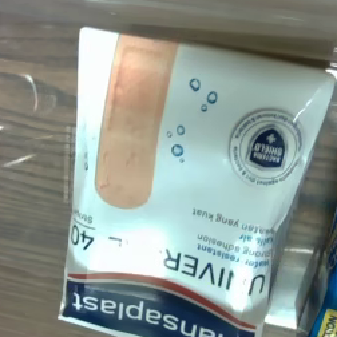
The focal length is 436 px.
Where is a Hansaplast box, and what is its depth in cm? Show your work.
Position in the image: (185, 189)
Edge pixels: (74, 163), (286, 223)
Span in pixels = sqrt((286 - 74)**2 + (223 - 163)**2) = 220 px
Actual span ~ 7.3 cm
Depth = focal length * actual span / span in pixels = 436 * 7.3 / 220 = 14.5 cm
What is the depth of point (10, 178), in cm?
20.1
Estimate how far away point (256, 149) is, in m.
0.129
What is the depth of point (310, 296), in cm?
17.5
